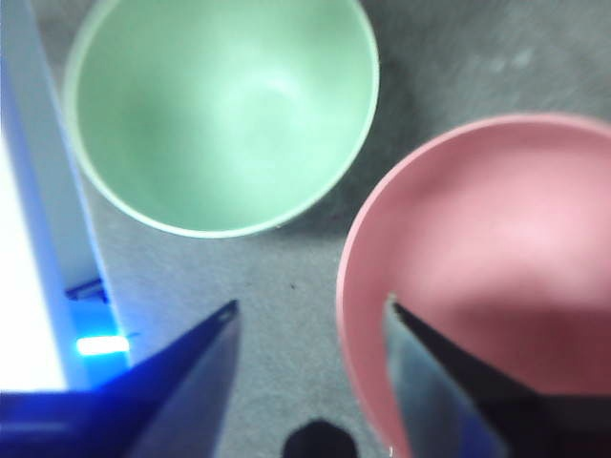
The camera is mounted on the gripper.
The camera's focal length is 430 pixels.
1. Going by the picture, should the red bowl @ <495, 249> be shifted right or left to make it less off-centre?
left
2. Drag the red bowl @ <495, 249> horizontally toward the nearest side edge of the frame. Which of its sides is at the back, right or left?
left
